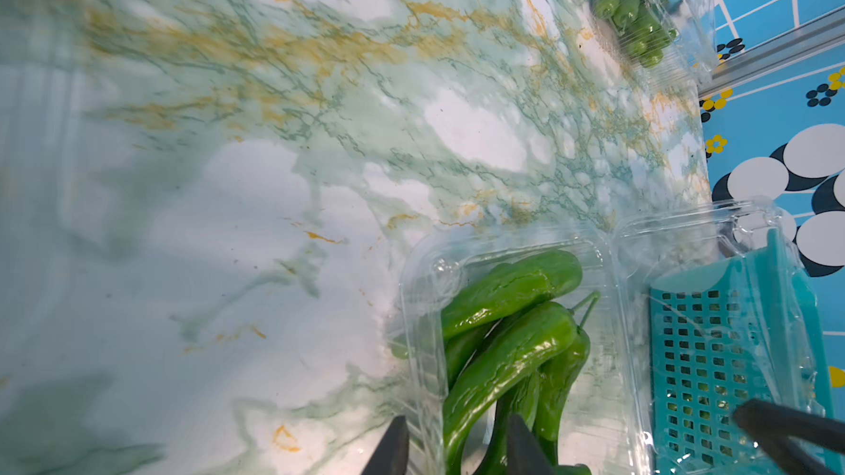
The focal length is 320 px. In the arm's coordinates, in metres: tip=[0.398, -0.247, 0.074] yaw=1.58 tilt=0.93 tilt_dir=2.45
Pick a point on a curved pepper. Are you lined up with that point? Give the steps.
Curved pepper: at (519, 284)
Going straight down, the gripper lands at: (363, 396)
Offset right in the image: about 0.063 m
Offset up in the image: about 0.046 m
Image right, in the arm's axes = (cos(yaw), sin(yaw)) = (cos(1.58), sin(1.58)) = (-0.009, 1.000)
Image up, in the arm's axes = (-sin(yaw), cos(yaw)) = (-1.000, -0.009)
Move = offset right * image right + offset up * image up = 0.063 * (-0.009, 1.000) + 0.046 * (-1.000, -0.009) = (-0.047, 0.063) m
New position = tip + move = (0.398, -0.247) + (-0.047, 0.063) = (0.351, -0.184) m
Length of the move = sqrt((-0.047)^2 + 0.063^2) = 0.079 m
Lined up (within 0.02 m)? 0.079 >= 0.02, so no
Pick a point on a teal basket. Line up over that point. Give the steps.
Teal basket: at (723, 353)
Going straight down, the gripper lands at: (363, 396)
Offset right in the image: about 0.287 m
Offset up in the image: about 0.001 m
Image right, in the arm's axes = (cos(yaw), sin(yaw)) = (cos(1.58), sin(1.58)) = (-0.009, 1.000)
Image up, in the arm's axes = (-sin(yaw), cos(yaw)) = (-1.000, -0.009)
Move = offset right * image right + offset up * image up = 0.287 * (-0.009, 1.000) + 0.001 * (-1.000, -0.009) = (-0.004, 0.287) m
New position = tip + move = (0.398, -0.247) + (-0.004, 0.287) = (0.394, 0.040) m
Length of the move = sqrt((-0.004)^2 + 0.287^2) = 0.287 m
Lined up before the move (within 0.02 m)? 0.287 >= 0.02, so no
